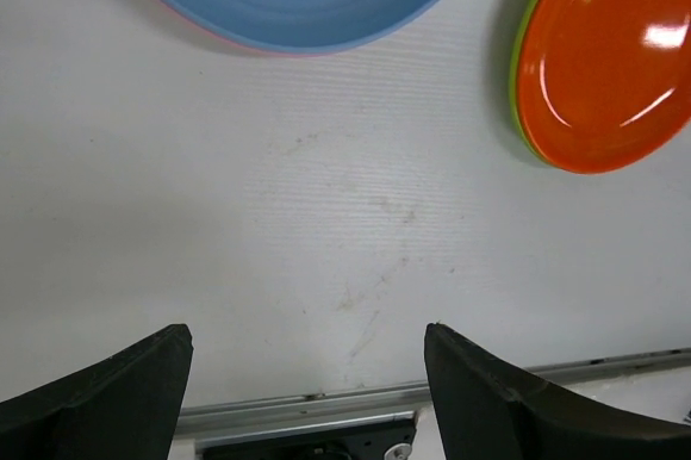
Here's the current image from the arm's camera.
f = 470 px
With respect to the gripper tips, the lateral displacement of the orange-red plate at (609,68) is 186 mm right.
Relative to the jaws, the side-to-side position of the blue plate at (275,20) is 16 mm left.
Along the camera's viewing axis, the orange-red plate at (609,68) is 289 mm out.
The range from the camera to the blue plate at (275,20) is 216 mm.
